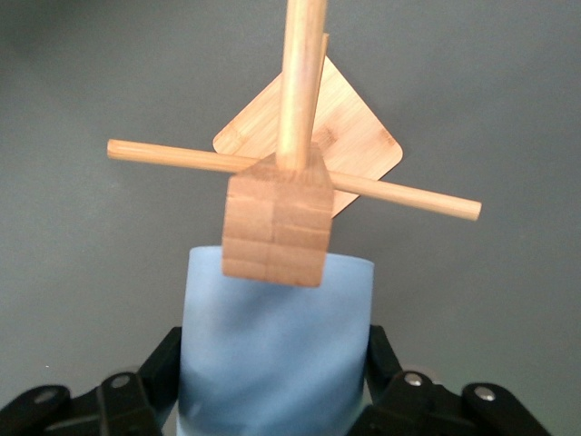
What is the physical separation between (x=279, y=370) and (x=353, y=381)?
29mm

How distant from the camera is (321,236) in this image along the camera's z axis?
83 millimetres

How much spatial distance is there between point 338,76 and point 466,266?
278 millimetres

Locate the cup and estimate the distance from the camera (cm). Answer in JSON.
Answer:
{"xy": [273, 355], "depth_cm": 11.1}

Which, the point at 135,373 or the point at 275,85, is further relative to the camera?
the point at 275,85

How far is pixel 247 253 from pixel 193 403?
0.069 m

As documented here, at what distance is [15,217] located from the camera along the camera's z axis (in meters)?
0.451

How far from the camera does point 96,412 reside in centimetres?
9.9

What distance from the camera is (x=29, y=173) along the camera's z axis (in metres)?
0.436

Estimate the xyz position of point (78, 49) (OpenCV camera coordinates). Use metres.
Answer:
(-0.246, -0.194, 0.398)

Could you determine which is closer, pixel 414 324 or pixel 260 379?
pixel 260 379

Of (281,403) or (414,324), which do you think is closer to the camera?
(281,403)

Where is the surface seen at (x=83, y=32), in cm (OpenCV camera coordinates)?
(-23.7, -21.2, 39.3)

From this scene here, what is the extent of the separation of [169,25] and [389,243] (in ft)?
1.178

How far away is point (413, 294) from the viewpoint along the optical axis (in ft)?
1.475

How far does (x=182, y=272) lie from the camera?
0.458 m

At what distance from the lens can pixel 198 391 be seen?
0.118 m

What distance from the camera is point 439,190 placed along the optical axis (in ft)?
1.365
